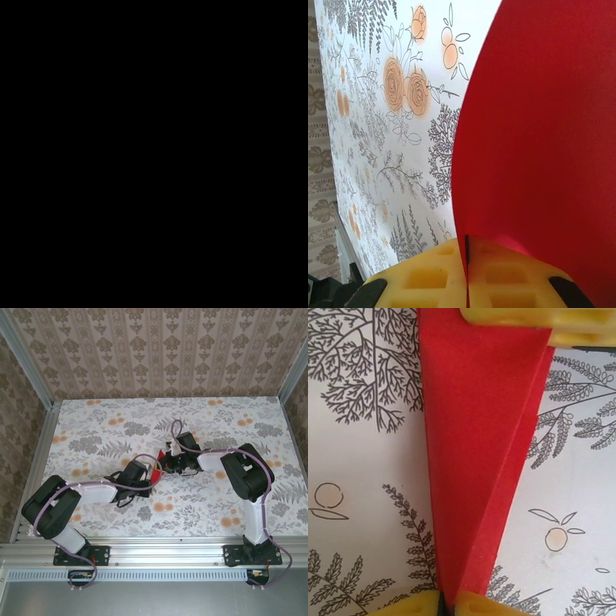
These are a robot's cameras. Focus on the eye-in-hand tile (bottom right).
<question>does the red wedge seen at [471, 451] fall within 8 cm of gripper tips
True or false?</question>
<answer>True.</answer>
